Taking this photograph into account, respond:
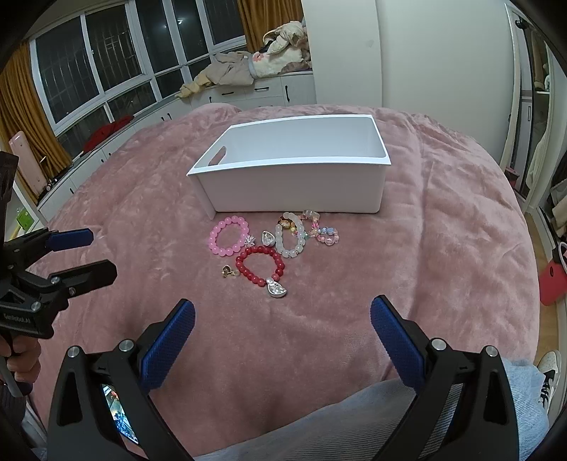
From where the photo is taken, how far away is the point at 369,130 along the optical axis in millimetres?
350

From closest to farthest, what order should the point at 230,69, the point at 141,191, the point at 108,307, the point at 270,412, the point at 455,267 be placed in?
the point at 270,412 → the point at 455,267 → the point at 108,307 → the point at 141,191 → the point at 230,69

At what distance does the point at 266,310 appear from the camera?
0.24m

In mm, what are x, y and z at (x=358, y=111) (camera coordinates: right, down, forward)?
(235, -387, 568)

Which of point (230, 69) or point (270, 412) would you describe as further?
point (230, 69)

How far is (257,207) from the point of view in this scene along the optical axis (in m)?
0.35

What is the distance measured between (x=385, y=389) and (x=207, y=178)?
0.35 m

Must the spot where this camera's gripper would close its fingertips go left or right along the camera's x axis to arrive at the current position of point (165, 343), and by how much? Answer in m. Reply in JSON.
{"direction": "left", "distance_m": 0.049}

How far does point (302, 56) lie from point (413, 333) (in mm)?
1707

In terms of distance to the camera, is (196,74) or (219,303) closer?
(219,303)

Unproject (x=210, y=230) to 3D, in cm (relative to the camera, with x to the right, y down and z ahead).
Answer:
(-12.2, -0.9, 35.1)

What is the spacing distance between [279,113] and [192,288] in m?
0.62

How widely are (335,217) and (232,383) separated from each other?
26.1 centimetres

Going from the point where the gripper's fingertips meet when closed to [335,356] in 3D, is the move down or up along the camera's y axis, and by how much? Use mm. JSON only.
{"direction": "down", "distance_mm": 81}

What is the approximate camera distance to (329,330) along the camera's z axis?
0.21 m

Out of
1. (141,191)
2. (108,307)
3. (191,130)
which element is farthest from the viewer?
(191,130)

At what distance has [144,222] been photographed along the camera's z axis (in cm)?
38.3

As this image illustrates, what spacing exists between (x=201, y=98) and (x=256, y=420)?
2289 millimetres

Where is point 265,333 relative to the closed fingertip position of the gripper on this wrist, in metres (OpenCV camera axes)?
(-0.021, 0.070, 0.091)

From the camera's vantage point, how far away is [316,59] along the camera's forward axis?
883 millimetres

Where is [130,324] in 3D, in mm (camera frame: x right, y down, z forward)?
(-227, 131, 245)

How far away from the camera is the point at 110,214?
425 mm

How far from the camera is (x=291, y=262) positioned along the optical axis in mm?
283

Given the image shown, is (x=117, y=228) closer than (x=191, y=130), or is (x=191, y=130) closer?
(x=117, y=228)

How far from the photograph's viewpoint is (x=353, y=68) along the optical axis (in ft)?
2.80

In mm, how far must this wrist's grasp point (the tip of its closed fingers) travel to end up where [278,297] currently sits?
126

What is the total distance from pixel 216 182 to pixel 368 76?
1.07 metres
